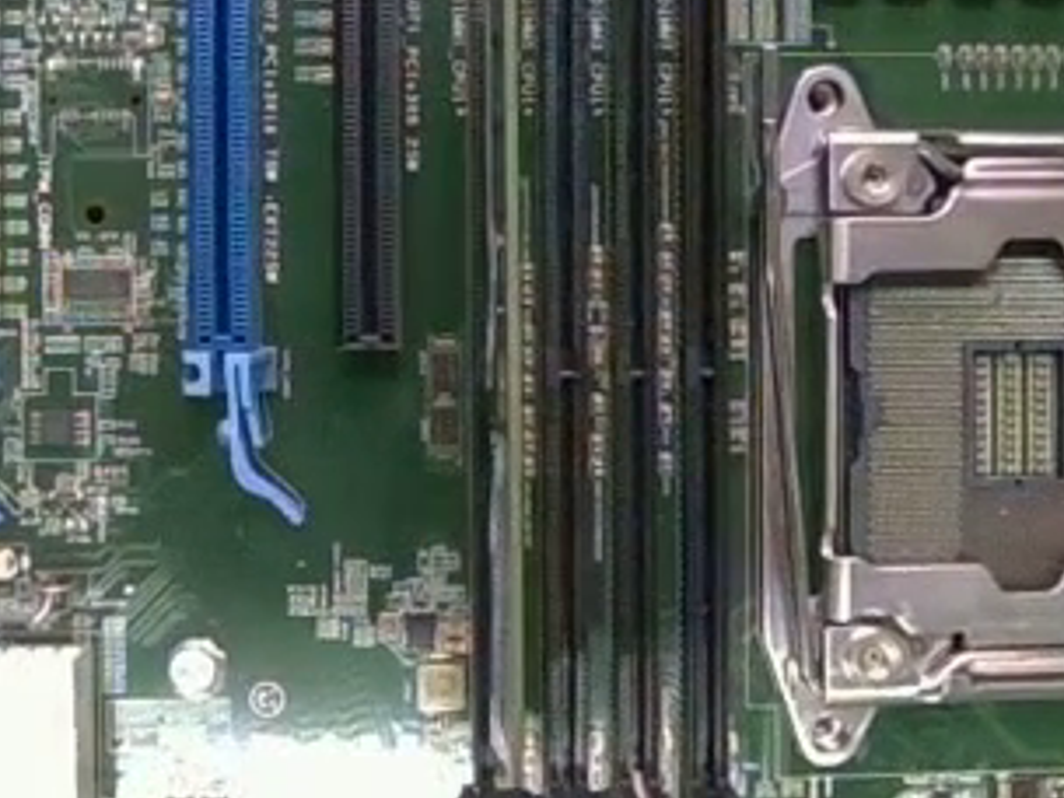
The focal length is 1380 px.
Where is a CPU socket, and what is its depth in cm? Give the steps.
Position in the image: (1023, 481)
Endpoints: (1018, 135), (1034, 699)
Span in the image = sqrt((1034 - 1018)^2 + (699 - 135)^2) = 564 px
Actual span: about 8.4 cm
Distance = focal length * actual span / span in the image = 1380 * 8.4 / 564 = 20.6 cm
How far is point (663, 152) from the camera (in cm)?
20.4
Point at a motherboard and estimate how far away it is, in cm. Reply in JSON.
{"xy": [309, 152], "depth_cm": 20.3}
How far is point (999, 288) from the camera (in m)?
0.205
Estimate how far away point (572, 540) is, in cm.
20.3
